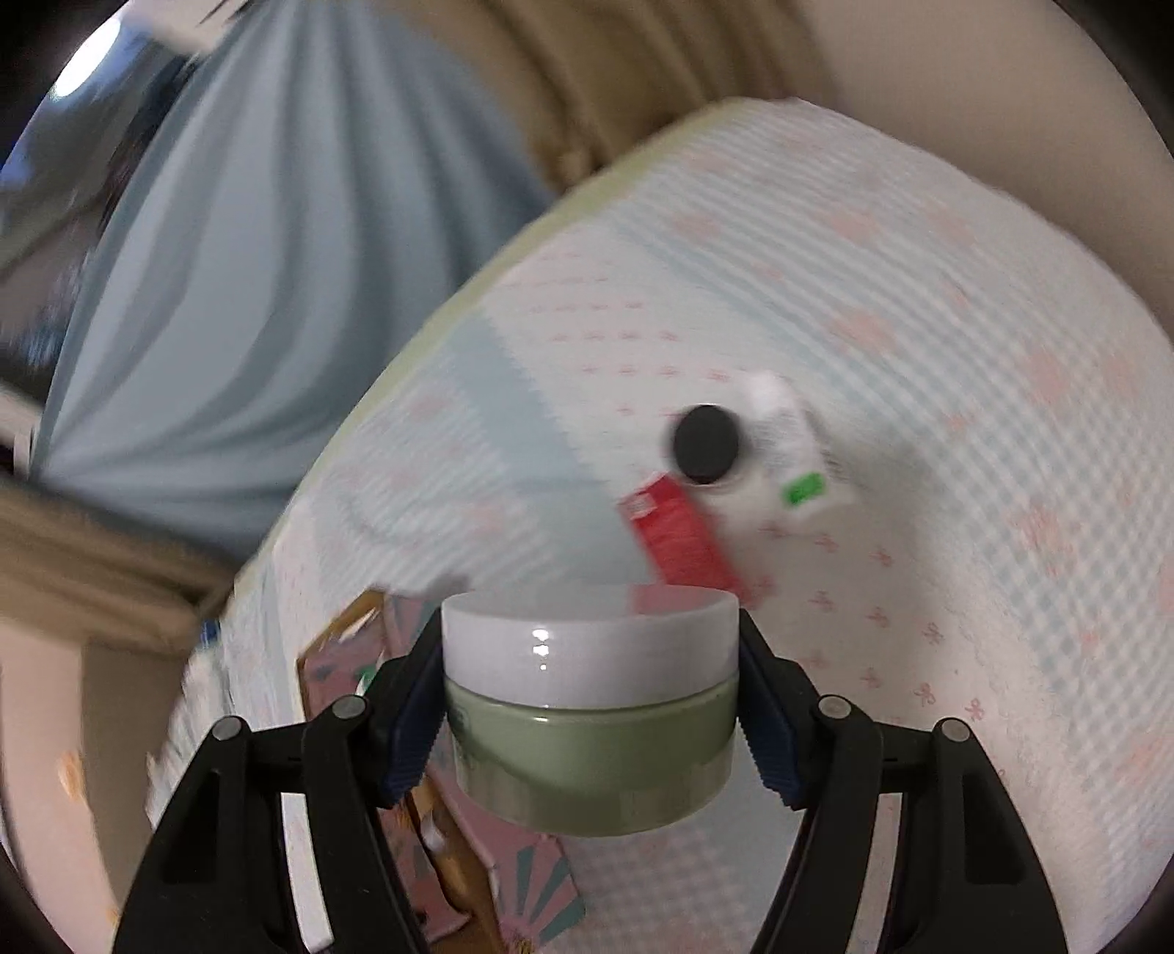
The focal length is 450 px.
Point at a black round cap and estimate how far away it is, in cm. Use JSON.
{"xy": [706, 445], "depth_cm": 28.4}
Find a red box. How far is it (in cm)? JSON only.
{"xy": [679, 536], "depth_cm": 27.8}
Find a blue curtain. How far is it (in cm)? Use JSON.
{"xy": [257, 257], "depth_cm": 52.4}
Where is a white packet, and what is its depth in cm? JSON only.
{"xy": [793, 448], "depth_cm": 25.1}
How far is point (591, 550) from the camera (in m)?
0.35
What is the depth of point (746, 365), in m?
0.32
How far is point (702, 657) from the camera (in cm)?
7.5
